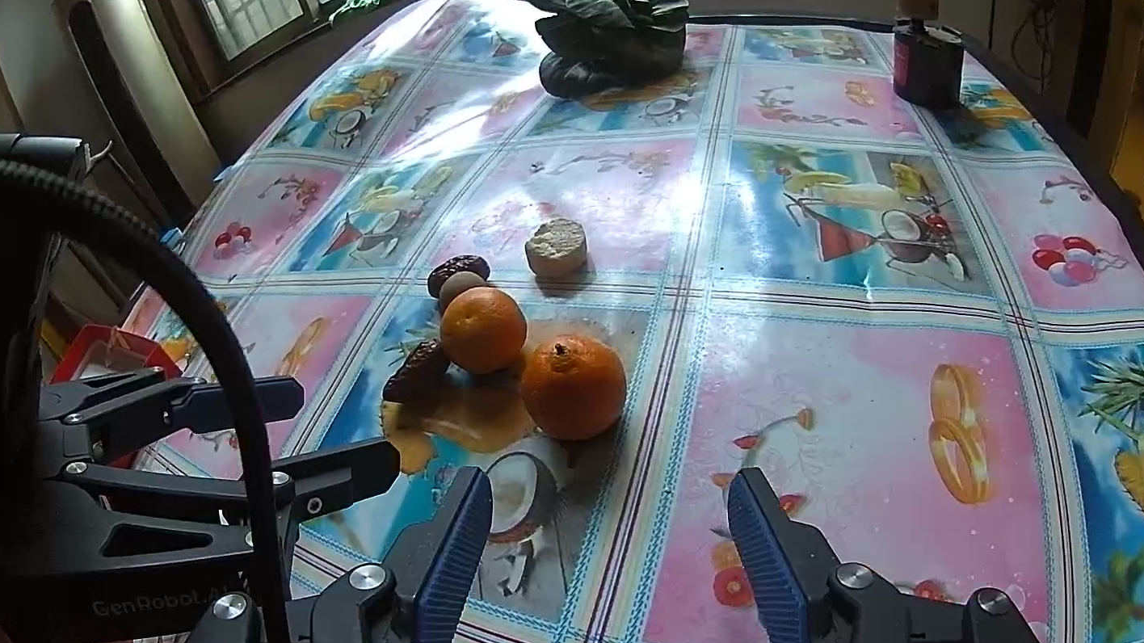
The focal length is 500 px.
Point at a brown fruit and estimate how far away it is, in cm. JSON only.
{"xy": [466, 262], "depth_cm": 22.3}
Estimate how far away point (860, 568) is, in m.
0.074
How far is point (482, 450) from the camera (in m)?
0.174
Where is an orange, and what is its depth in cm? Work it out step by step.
Position in the image: (574, 379)
Opposite edges: (521, 387), (626, 387)
Size in pixels = 626 - 521 = 105 px
Actual size ≈ 3.3 cm
Distance = focal length * actual size / size in pixels = 500 * 3.3 / 105 = 15.7 cm
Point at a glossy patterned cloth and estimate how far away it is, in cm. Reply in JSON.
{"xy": [847, 292], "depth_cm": 18.5}
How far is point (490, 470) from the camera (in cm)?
16.9
